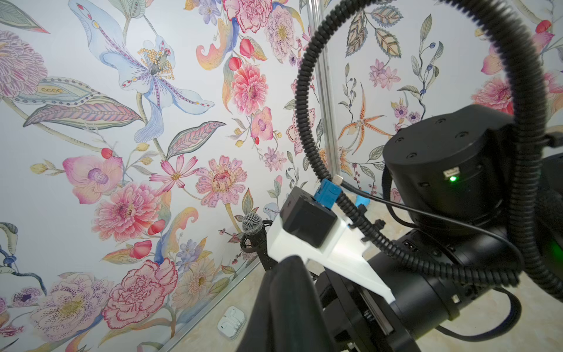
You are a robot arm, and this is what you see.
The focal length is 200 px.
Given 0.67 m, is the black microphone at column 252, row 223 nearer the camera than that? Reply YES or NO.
YES
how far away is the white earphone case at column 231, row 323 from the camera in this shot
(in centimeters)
48.8 cm
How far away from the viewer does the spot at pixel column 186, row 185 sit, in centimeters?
48.8 cm
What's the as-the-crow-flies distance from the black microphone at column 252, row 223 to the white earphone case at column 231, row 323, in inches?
9.7 in
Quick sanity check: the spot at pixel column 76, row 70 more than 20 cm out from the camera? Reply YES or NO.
YES
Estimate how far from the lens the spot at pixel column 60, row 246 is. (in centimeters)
35.6 cm
